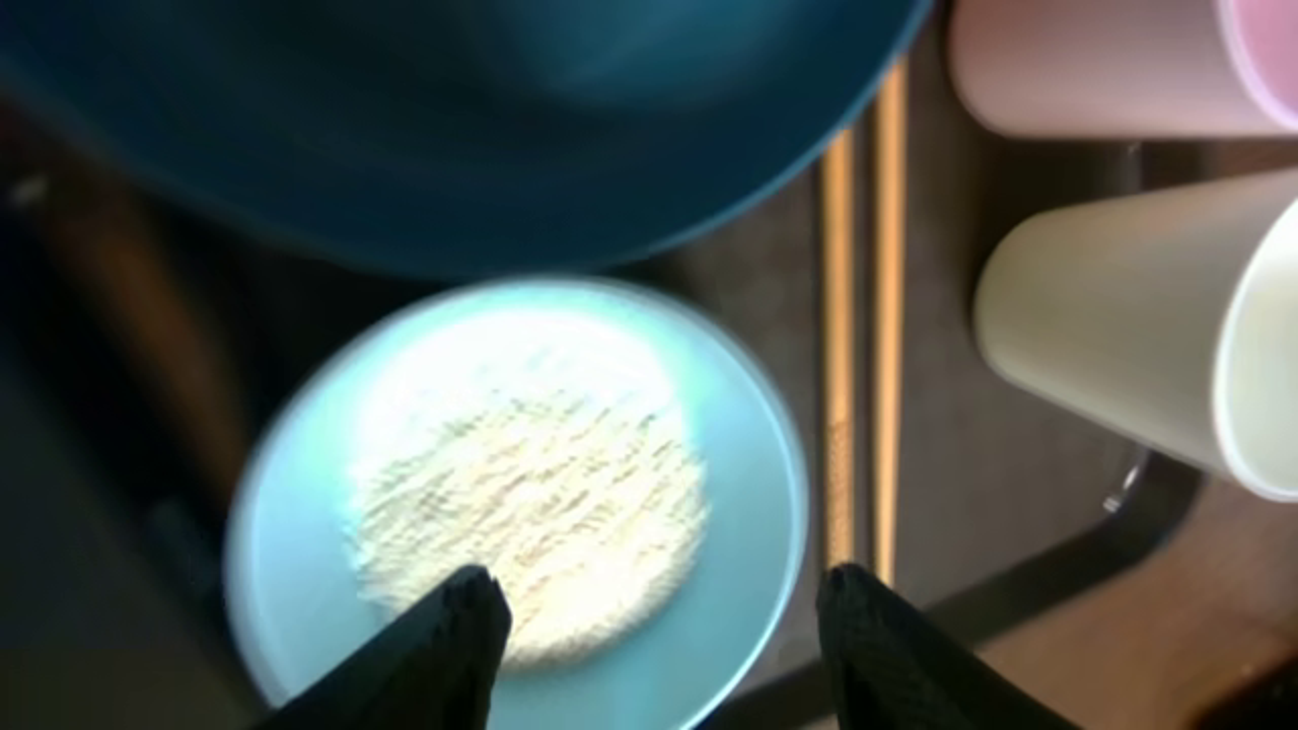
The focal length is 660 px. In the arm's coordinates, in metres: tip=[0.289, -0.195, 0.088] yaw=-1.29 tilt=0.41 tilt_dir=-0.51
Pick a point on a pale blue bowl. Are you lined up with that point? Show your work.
Pale blue bowl: at (652, 686)
Spot straight below the gripper: (554, 436)
Gap right in the image: about 0.025 m
Gap up in the image: about -0.073 m
Image right, in the arm's axes = (cos(yaw), sin(yaw)) = (cos(-1.29), sin(-1.29)) = (0.277, -0.961)
Image up, in the arm's axes = (-sin(yaw), cos(yaw)) = (0.961, 0.277)
Move = gap right * image right + gap up * image up = 0.025 * (0.277, -0.961) + (-0.073) * (0.961, 0.277) = (-0.063, -0.044) m
New position = tip + move = (0.289, -0.195) + (-0.063, -0.044) = (0.226, -0.239) m
Length of the move = sqrt((-0.063)^2 + (-0.044)^2) = 0.077 m
Lined up (within 0.02 m)? 0.077 >= 0.02, so no
